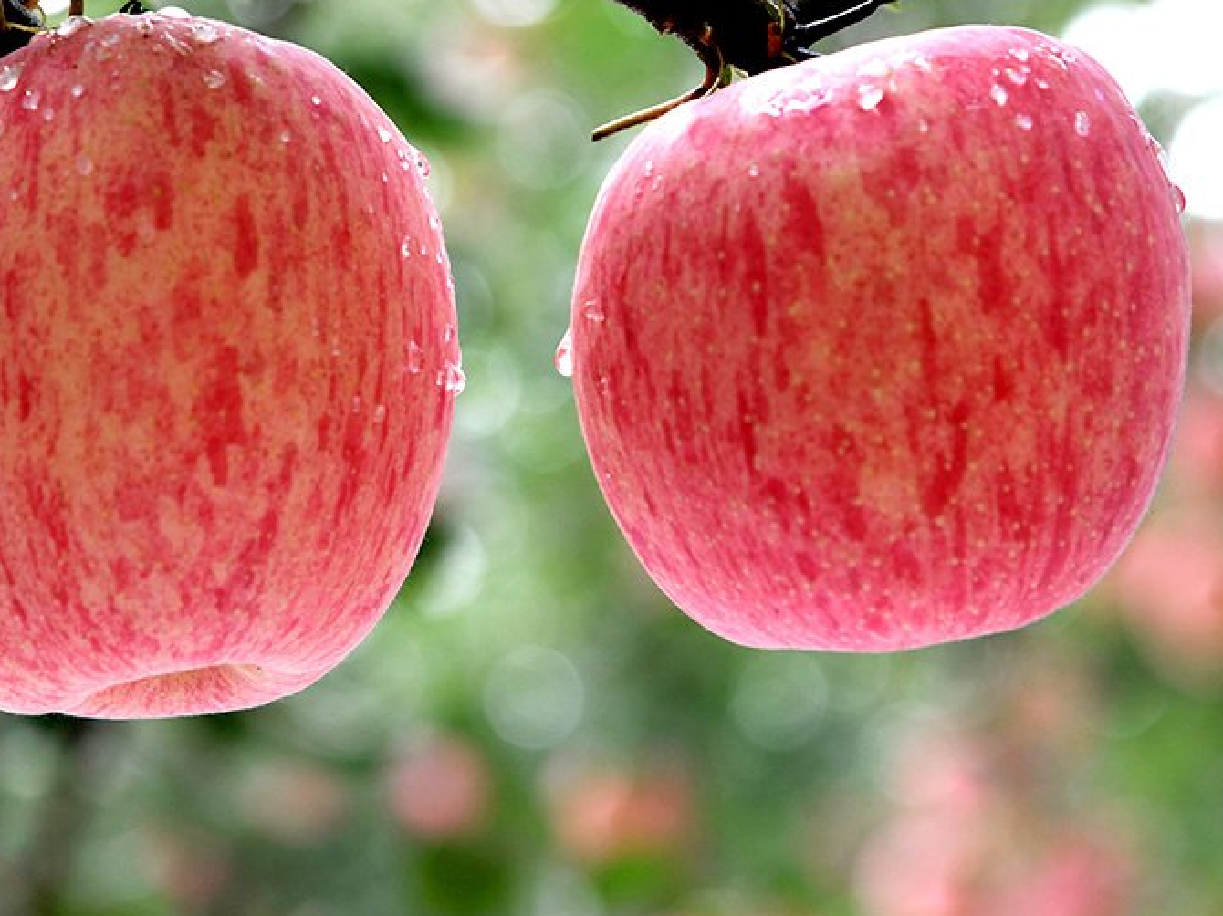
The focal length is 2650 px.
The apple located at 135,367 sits 0.305 metres from the camera.
